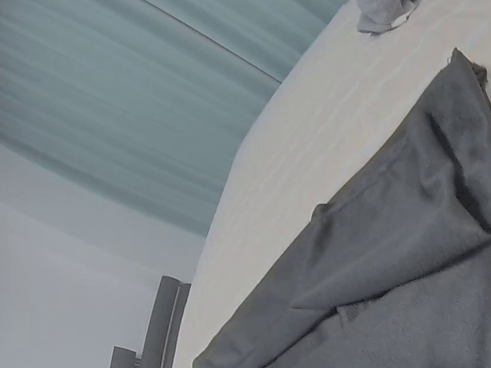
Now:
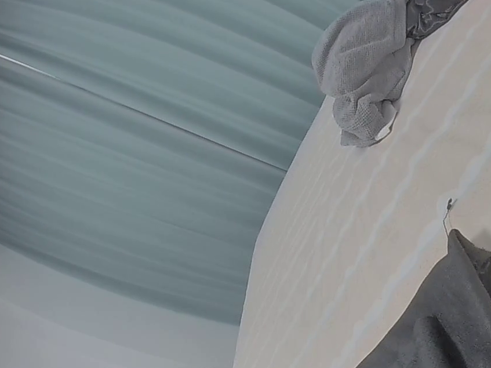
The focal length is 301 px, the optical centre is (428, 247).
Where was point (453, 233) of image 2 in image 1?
[456, 51]
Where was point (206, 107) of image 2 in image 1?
[215, 6]
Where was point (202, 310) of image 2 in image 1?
[174, 217]
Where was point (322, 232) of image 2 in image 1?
[320, 109]
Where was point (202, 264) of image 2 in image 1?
[181, 168]
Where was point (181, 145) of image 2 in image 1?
[182, 41]
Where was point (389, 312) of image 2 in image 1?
[382, 140]
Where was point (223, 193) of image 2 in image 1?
[215, 96]
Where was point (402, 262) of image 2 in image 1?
[401, 102]
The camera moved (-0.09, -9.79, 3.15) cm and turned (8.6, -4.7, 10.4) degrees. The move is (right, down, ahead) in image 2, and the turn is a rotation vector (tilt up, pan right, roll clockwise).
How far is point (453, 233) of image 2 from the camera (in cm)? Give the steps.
In image 1: (456, 51)
Lens distortion: too large to triangulate
Depth ≈ 16.5 cm
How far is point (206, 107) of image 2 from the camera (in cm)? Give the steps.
In image 1: (215, 6)
Lens distortion: too large to triangulate
Depth ≈ 123.9 cm
